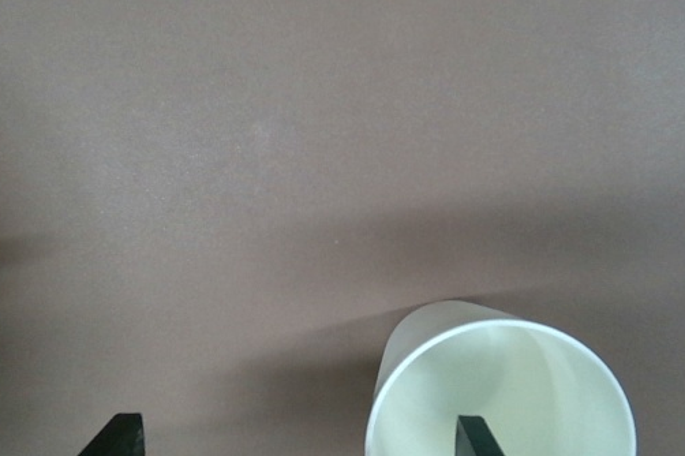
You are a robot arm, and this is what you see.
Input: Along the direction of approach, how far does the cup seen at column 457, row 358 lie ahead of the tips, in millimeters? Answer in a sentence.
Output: The gripper's remaining advance to be level with the cup seen at column 457, row 358 is 67 millimetres.
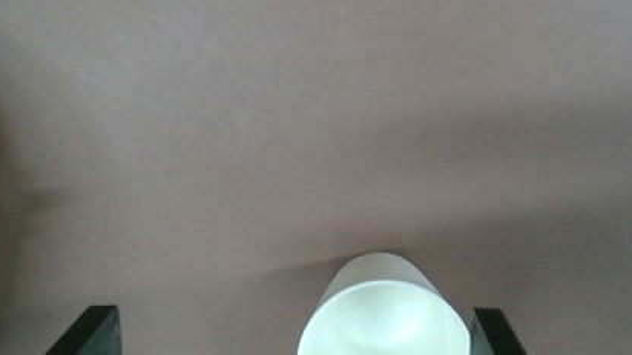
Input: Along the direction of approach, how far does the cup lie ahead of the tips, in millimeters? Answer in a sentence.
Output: The gripper's remaining advance to be level with the cup is 162 millimetres.
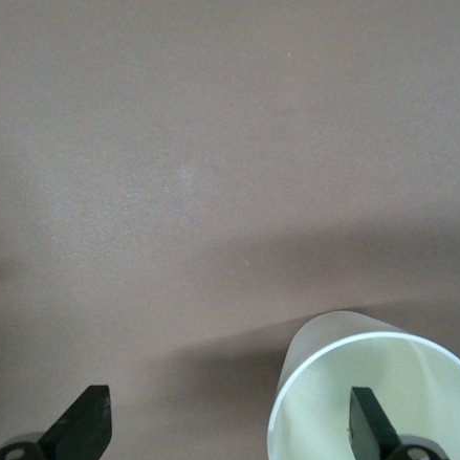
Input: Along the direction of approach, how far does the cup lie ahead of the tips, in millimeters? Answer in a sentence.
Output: The gripper's remaining advance to be level with the cup is 21 millimetres.
